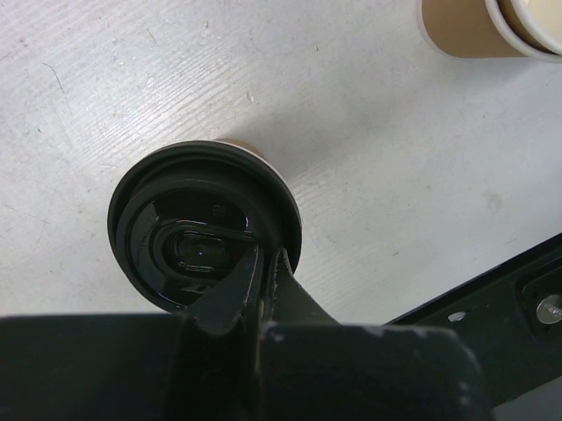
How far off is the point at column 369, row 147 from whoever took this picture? 25.0 cm
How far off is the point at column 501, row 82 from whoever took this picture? 24.2 cm
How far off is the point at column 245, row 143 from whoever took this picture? 24.2 cm
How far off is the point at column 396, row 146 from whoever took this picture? 25.0 cm
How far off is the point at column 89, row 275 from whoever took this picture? 26.5 cm
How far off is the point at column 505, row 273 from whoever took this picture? 29.1 cm
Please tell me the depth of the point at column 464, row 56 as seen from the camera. 21.2 cm
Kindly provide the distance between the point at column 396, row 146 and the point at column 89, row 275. 25.2 cm
